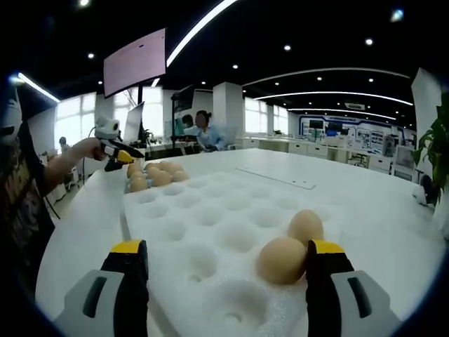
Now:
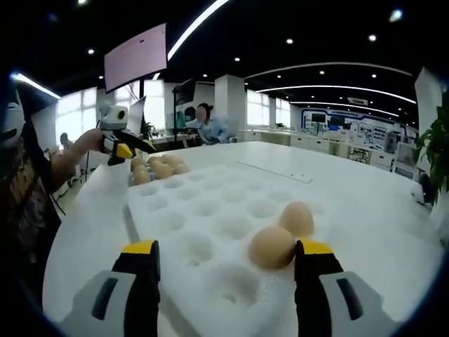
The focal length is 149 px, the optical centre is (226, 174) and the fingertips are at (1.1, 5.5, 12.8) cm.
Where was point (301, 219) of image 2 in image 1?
[310, 227]
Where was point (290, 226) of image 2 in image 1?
[299, 236]
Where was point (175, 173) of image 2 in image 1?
[173, 180]
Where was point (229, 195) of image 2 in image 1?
[232, 203]
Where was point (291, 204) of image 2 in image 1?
[300, 213]
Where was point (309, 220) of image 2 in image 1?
[318, 228]
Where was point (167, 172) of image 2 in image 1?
[164, 179]
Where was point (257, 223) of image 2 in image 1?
[263, 234]
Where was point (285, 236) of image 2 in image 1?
[296, 247]
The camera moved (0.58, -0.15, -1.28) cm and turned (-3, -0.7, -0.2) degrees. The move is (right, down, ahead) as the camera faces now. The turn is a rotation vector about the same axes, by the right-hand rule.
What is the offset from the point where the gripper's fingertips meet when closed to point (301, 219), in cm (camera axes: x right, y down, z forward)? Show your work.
Match in image 1: (310, 227)
Lens distortion: too large to triangulate
Depth ≈ 13.5 cm
Right of the camera ≈ 7.7 cm
Down from the camera ≈ 4.7 cm
Offset = (right, down, depth) - fingertips = (7.7, 4.7, 13.5) - (1.1, 5.5, 12.8) = (6.6, -0.8, 0.7) cm
Between the fingers? no
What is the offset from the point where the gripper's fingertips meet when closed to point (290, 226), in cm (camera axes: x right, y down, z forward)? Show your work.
Match in image 1: (299, 236)
Lens distortion: too large to triangulate
Depth ≈ 13.6 cm
Right of the camera ≈ 6.5 cm
Down from the camera ≈ 5.4 cm
Offset = (right, down, depth) - fingertips = (6.5, 5.4, 13.6) - (1.1, 5.5, 12.8) = (5.4, -0.1, 0.8) cm
Between the fingers? no
